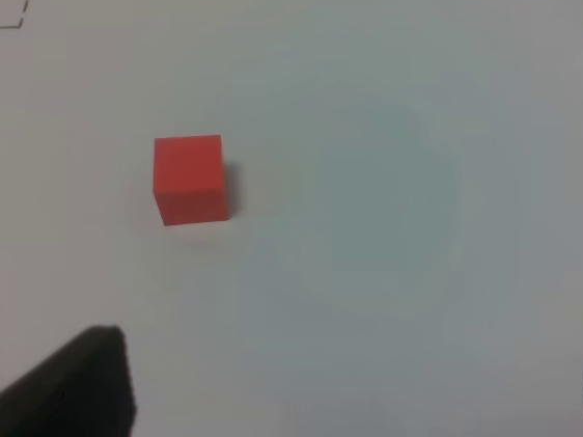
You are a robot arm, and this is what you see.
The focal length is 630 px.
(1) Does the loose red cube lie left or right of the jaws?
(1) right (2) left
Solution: (2)
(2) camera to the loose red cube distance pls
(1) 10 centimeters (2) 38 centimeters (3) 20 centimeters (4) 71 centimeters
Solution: (2)
